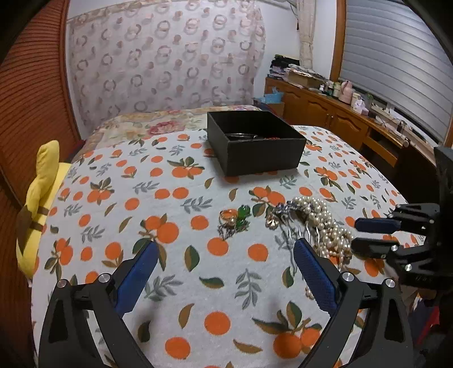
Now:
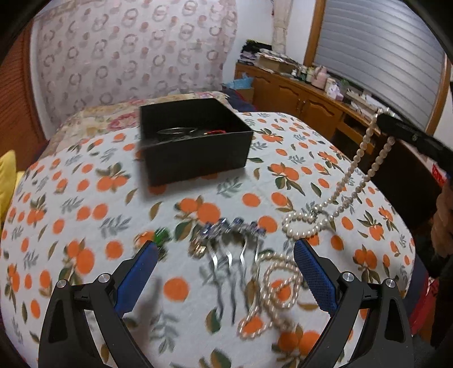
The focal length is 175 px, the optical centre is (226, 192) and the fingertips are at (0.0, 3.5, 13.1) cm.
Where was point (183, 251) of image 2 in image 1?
[261, 224]
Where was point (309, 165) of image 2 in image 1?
[344, 170]
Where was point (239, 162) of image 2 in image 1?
[294, 163]
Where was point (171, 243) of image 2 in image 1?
[251, 218]
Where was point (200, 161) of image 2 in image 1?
[267, 159]
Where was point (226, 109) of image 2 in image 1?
[279, 119]
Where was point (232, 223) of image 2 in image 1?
[297, 204]
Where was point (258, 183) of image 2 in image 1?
[309, 180]
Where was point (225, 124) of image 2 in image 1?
[276, 133]
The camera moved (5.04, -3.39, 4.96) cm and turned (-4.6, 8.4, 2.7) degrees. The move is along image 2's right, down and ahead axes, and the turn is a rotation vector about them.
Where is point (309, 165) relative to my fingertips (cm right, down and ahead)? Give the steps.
Match in image 1: (344, 170)
Lens distortion: too large to triangulate
Depth by eye ≈ 26.9 cm
Right of the camera ≈ 14.1 cm
Down from the camera ≈ -4.7 cm
Offset = (right, down, depth) − fingertips = (14.1, -4.7, 26.9) − (0.0, 3.5, 13.1) = (14.1, -8.2, 13.8) cm
Between the fingers? no
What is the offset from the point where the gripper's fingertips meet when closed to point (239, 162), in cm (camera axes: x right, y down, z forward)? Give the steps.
Match in image 1: (294, 163)
Lens distortion: too large to triangulate
Depth by eye ≈ 22.4 cm
Right of the camera = (x − centre x) × depth / focal length = (239 − 226) × 22.4 / 175 = 1.7 cm
Down from the camera = (y − centre y) × depth / focal length = (162 − 192) × 22.4 / 175 = -3.8 cm
Offset = (right, down, depth) − fingertips = (1.7, -3.8, 22.4) − (0.0, 3.5, 13.1) = (1.7, -7.3, 9.3) cm
Between the fingers? no
